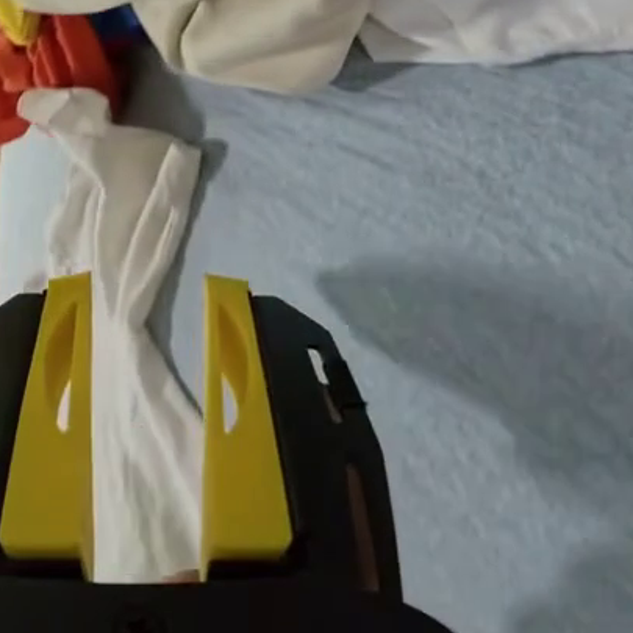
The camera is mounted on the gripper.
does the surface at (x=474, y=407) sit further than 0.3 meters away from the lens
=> No
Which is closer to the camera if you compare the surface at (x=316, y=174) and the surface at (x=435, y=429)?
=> The surface at (x=435, y=429)
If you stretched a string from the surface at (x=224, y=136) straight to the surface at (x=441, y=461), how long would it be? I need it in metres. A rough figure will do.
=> 0.30 meters
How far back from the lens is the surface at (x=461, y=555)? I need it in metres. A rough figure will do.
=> 0.23 meters
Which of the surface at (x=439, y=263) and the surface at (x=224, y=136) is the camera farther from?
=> The surface at (x=224, y=136)
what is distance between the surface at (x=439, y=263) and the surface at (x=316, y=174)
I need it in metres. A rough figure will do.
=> 0.11 meters
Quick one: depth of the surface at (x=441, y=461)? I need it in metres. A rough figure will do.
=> 0.24 meters
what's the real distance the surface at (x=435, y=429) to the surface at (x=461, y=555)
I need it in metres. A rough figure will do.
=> 0.07 meters
